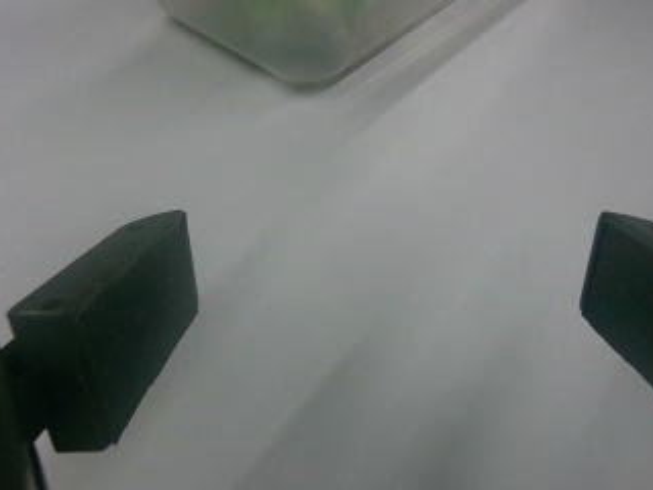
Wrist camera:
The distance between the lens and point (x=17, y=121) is 219 mm.
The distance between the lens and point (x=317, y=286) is 153 mm.
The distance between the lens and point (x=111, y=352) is 70 mm.
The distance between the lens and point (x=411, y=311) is 144 mm.
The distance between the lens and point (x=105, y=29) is 264 mm.
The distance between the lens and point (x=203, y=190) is 184 mm.
